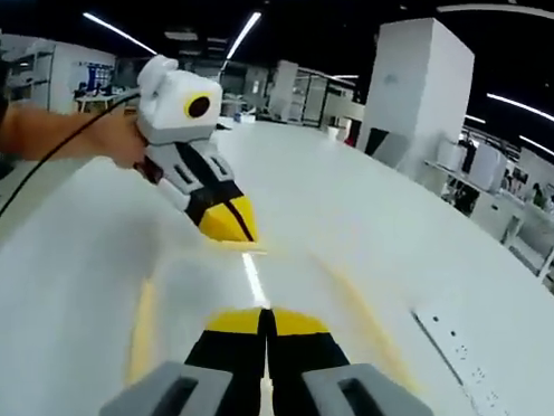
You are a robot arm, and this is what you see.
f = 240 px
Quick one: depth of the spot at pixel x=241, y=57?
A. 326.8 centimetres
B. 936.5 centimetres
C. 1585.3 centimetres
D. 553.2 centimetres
D

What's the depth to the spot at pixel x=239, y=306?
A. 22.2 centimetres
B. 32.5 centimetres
A

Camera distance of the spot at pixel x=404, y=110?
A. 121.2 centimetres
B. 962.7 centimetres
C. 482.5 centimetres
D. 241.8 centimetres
D

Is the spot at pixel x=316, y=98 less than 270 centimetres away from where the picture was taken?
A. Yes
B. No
B

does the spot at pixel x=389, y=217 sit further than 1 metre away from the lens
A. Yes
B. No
B

